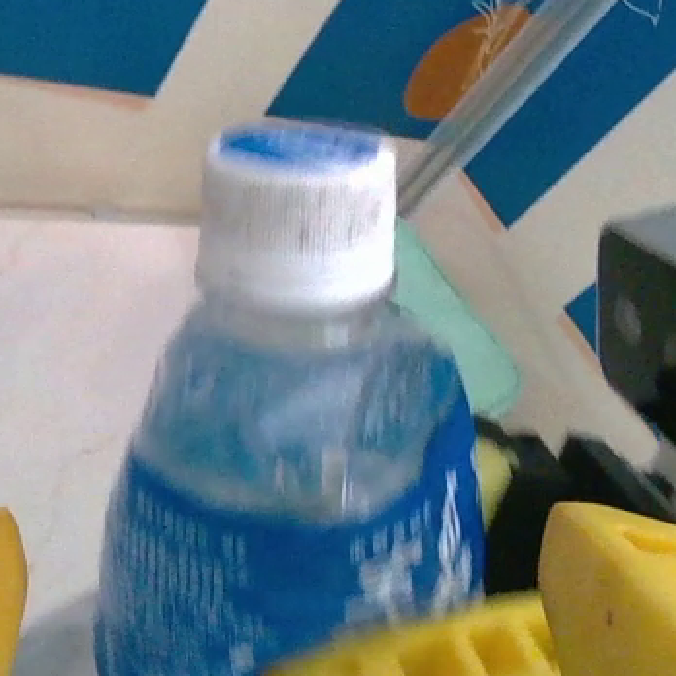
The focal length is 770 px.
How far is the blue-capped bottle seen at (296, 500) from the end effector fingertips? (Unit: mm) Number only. 23
